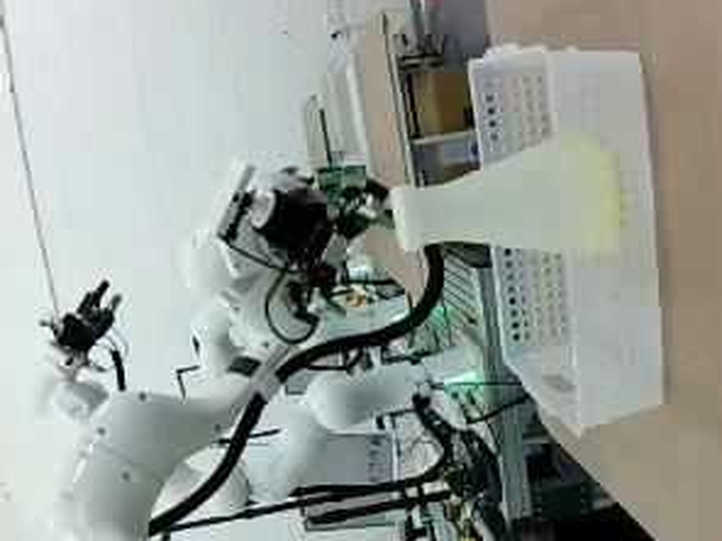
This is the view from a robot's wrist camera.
Say whether the surface at (x=493, y=383) sits closer to the lens than the surface at (x=57, y=235) does. Yes or no?
yes
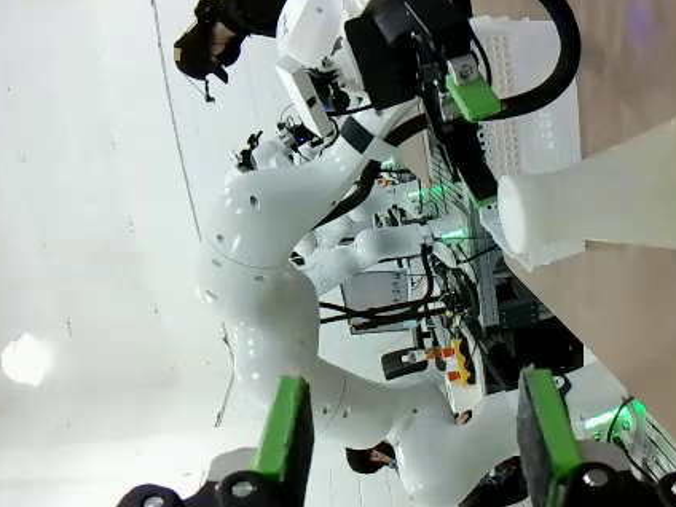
Say whether the surface at (x=405, y=436) sits closer to the lens than the surface at (x=85, y=239) does. Yes or no?
yes
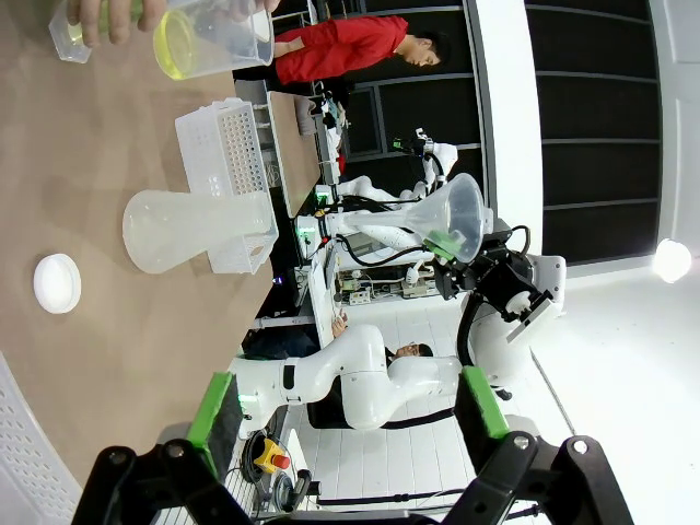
Say whether the surface at (x=80, y=263) sits closer to the lens than the surface at (x=566, y=189) does. Yes or no?
yes
